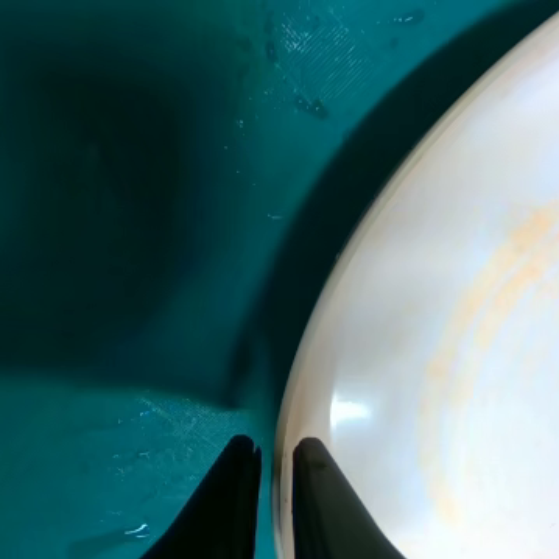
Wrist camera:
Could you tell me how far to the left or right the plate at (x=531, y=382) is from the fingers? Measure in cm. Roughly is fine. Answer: 6 right
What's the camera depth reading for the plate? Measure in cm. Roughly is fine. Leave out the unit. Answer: 11
